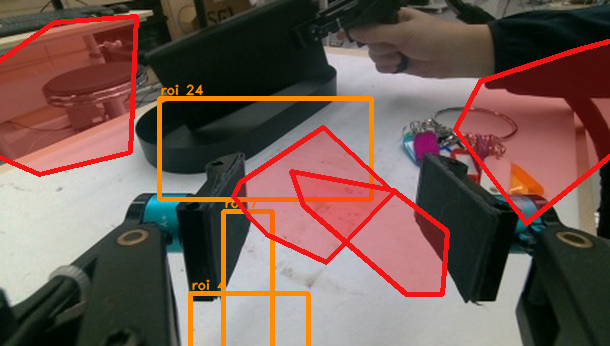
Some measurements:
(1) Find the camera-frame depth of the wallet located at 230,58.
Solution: 35 cm
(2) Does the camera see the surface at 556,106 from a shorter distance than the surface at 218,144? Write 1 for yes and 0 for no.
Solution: 0
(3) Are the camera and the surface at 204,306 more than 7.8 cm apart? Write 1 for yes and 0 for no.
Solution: 1
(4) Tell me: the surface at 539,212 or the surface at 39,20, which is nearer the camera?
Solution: the surface at 539,212
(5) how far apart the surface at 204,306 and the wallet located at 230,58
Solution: 26 cm
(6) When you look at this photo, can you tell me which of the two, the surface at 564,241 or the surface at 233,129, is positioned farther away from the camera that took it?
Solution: the surface at 233,129
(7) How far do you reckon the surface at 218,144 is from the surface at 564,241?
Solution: 27 cm
